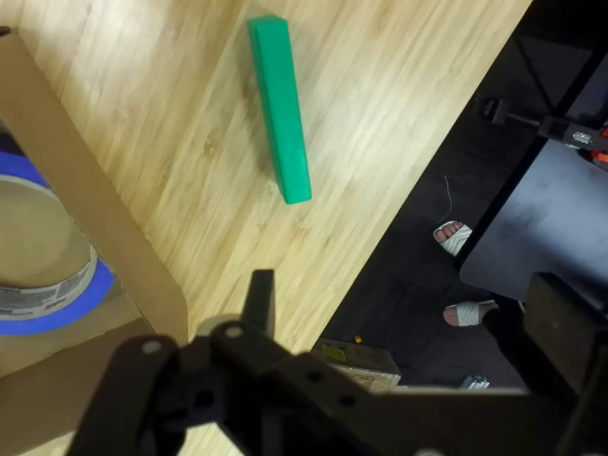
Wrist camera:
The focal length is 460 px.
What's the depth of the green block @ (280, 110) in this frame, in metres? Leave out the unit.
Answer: 0.222
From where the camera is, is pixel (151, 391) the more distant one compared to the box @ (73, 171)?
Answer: no
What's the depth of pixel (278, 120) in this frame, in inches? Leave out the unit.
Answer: 8.8
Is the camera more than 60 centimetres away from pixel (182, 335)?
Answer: no
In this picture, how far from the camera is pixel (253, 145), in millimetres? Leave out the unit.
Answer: 259
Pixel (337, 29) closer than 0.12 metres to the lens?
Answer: no
